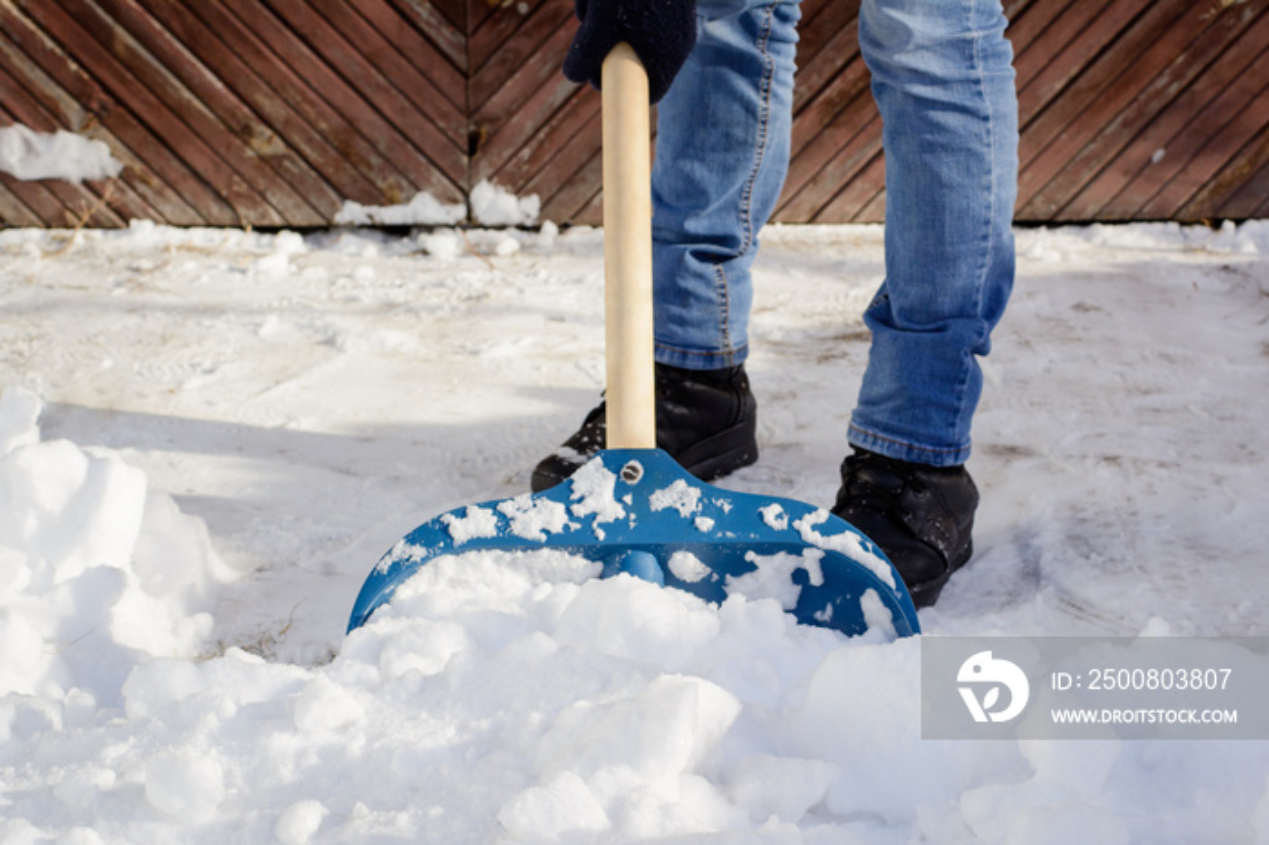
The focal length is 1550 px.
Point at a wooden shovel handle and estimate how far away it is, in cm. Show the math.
Pixel: (628, 251)
Opposite edges: (624, 44), (631, 446)
Apparent size = sqrt((631 - 624)^2 + (446 - 44)^2) = 402 px
Physical size ≈ 33.0 cm
Depth = focal length * physical size / apparent size = 1550 * 33.0 / 402 = 127.2 cm
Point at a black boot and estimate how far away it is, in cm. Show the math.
Pixel: (680, 427)
Opposite edges: (533, 470), (756, 407)
Apparent size = sqrt((756 - 533)^2 + (470 - 407)^2) = 232 px
Physical size ≈ 24.1 cm
Depth = focal length * physical size / apparent size = 1550 * 24.1 / 232 = 161.0 cm
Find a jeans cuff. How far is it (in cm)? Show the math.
Pixel: (907, 448)
Opposite edges: (847, 437), (967, 459)
Apparent size = sqrt((967 - 847)^2 + (459 - 437)^2) = 122 px
Physical size ≈ 11.1 cm
Depth = focal length * physical size / apparent size = 1550 * 11.1 / 122 = 141.0 cm
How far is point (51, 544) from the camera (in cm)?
131.7
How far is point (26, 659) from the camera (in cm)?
119.1
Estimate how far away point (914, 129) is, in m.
1.372
